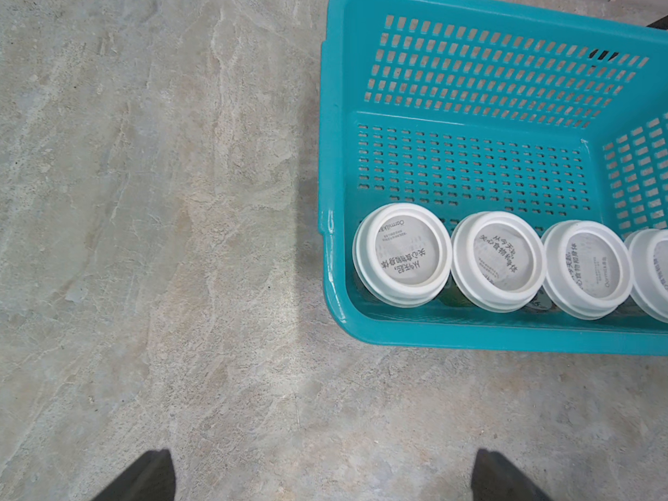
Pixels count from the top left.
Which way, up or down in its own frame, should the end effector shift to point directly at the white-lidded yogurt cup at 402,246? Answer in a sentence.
It's down in the gripper's frame.
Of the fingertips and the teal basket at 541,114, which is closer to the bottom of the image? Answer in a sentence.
The fingertips are closer to the bottom edge than the teal basket at 541,114.
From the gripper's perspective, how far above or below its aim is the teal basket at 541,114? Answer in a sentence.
That's 3.9 cm up, gripper frame.
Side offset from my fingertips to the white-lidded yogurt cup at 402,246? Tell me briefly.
Roughly 5.6 cm right.
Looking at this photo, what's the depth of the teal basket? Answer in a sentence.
Its depth is about 37.6 cm.
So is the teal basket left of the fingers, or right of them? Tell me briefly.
Confirmed: right.
